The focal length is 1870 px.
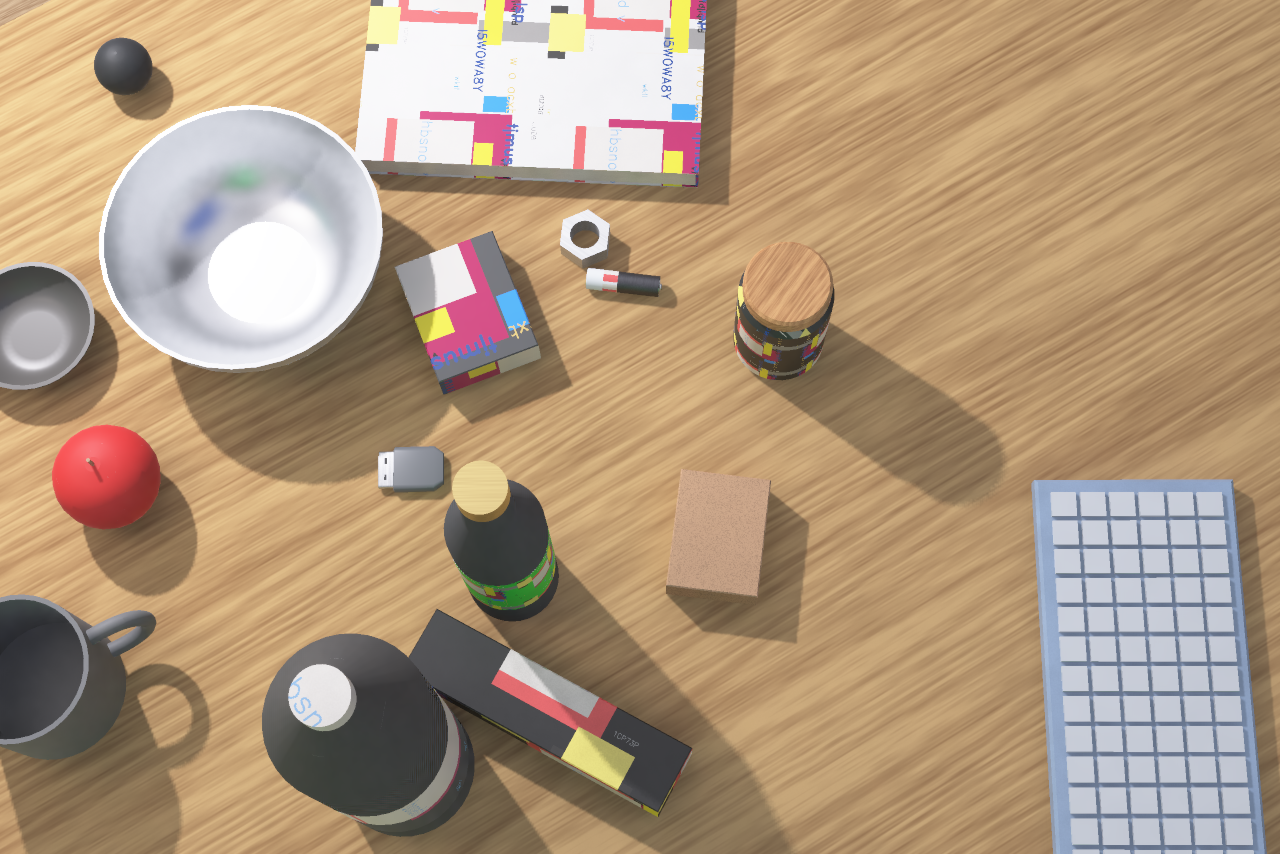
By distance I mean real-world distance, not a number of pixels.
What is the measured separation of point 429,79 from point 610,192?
149mm

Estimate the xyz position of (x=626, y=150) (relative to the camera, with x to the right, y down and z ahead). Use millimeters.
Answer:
(-9, -190, 1283)

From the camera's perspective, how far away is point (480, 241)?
4.134 ft

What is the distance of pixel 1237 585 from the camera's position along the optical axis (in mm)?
1202

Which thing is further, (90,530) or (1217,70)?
(1217,70)

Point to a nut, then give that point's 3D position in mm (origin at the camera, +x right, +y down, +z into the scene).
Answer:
(579,225), at (-42, -138, 1282)

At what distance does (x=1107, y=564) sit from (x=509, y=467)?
1.297 ft

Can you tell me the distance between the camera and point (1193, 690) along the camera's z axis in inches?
46.46

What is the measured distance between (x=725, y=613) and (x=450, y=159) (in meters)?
0.364

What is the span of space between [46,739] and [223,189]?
1.288 feet

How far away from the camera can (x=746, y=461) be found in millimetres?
1244

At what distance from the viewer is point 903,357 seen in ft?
4.144

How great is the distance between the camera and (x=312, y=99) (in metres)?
1.323

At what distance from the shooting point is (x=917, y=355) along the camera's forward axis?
126.3cm

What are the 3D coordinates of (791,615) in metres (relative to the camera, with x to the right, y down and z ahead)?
(0.098, 0.123, 1.214)

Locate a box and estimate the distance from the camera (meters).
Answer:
(550, 713), 1.162 meters

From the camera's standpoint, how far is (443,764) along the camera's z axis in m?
1.041

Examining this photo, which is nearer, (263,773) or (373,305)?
(263,773)

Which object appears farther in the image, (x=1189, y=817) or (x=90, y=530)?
(x=90, y=530)
